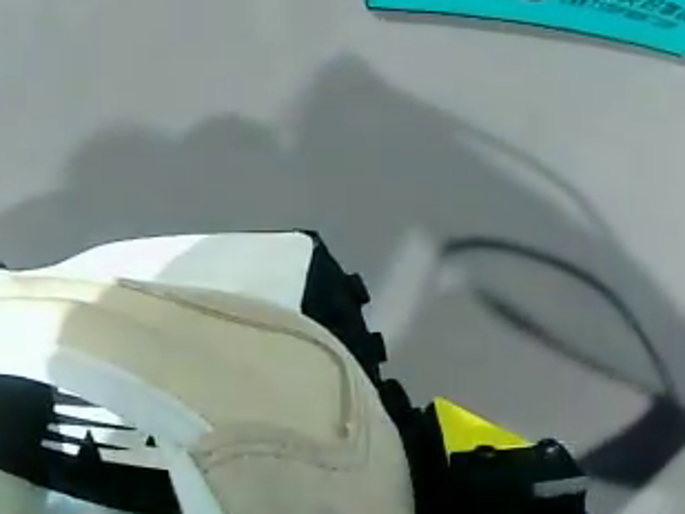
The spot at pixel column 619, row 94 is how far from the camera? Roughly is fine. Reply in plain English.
About 37 cm.
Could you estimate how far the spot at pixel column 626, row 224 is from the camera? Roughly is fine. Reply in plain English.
37 cm from the camera.
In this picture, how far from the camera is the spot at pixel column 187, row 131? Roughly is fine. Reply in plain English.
Depth: 32 cm.
